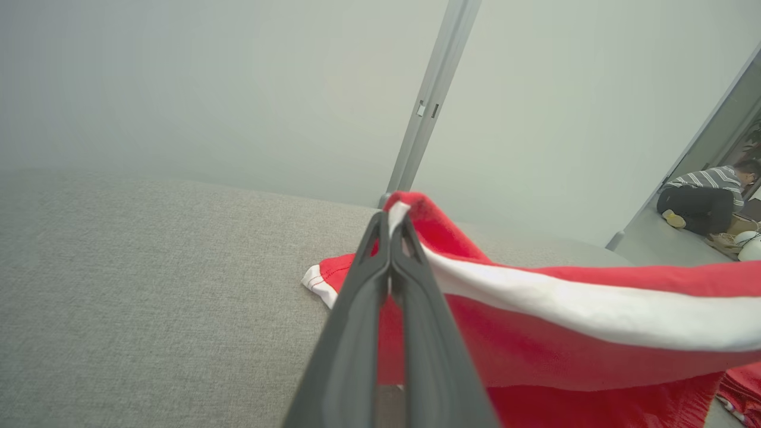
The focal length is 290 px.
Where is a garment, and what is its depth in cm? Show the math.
Position in the image: (701, 204)
Endpoints: (693, 231), (696, 187)
Size in the image = √((696 − 693)² + (231 − 187)²) = 44 px
True size ≈ 36.7 cm
Depth = focal length × true size / size in the image = 290 × 36.7 / 44 = 241.9 cm
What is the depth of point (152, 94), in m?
0.54
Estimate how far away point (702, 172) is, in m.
2.34
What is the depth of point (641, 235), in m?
1.95
